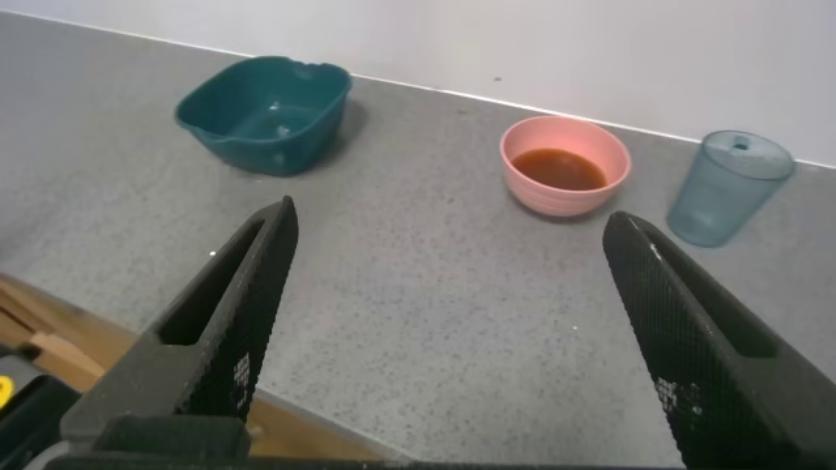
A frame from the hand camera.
width across the cup at (728, 187) - 8.1 cm
Euclidean distance the cup at (728, 187) to the bowl at (563, 193) - 16.0 cm
